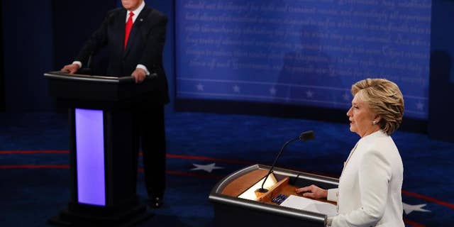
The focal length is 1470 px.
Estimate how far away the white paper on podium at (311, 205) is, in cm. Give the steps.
Edges: (283, 200), (336, 212)
Physical size: about 23.6 cm
Size in pixels = sqrt((336 - 283)^2 + (212 - 200)^2) = 54 px
Depth = focal length * physical size / size in pixels = 1470 * 23.6 / 54 = 642.4 cm
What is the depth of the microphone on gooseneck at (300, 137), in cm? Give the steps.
Edges: (310, 130), (257, 191)
Physical size: about 35.2 cm
Size in pixels = sqrt((310 - 257)^2 + (191 - 130)^2) = 81 px
Depth = focal length * physical size / size in pixels = 1470 * 35.2 / 81 = 638.8 cm
